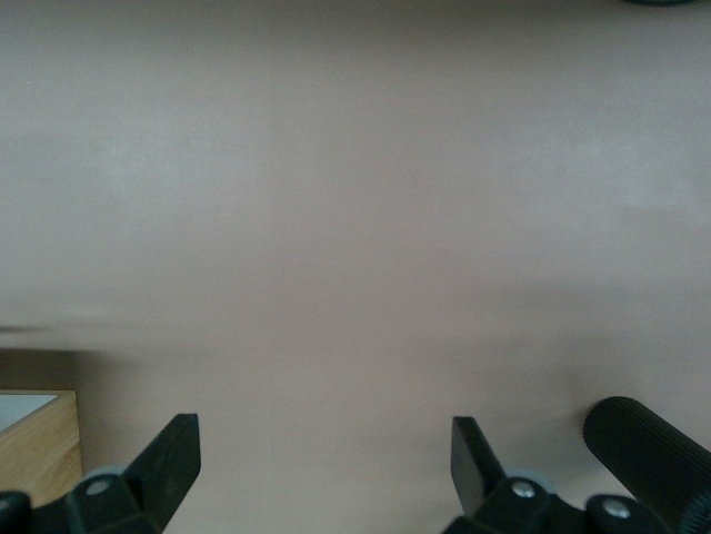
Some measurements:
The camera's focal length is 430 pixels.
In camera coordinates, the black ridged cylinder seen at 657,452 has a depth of 18 inches.
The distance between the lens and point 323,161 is 22 inches.
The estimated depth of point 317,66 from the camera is 21 inches.
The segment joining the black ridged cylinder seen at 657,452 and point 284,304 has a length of 18 inches.
